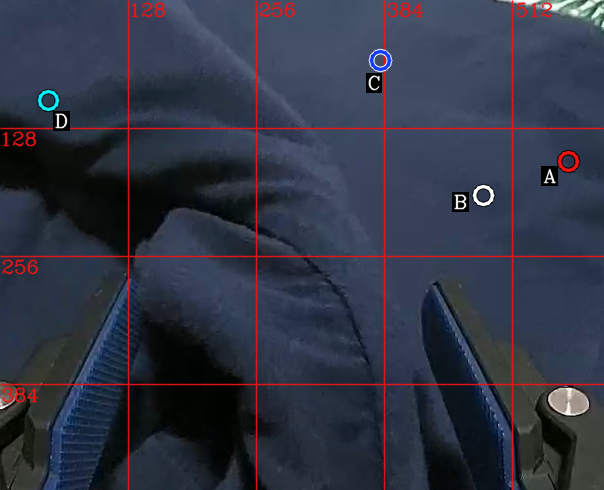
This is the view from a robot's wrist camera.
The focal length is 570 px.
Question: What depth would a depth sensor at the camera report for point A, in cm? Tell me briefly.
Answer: 18.4 centimeters or so.

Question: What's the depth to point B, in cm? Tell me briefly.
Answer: Somewhere near 17.8 centimeters.

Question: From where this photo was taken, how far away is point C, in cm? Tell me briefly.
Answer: The camera is 21.8 centimeters from point C.

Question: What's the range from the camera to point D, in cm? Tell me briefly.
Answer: Depth: 16.7 centimeters.

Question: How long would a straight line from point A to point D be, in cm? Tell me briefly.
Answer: That's roughly 17.6 centimeters.

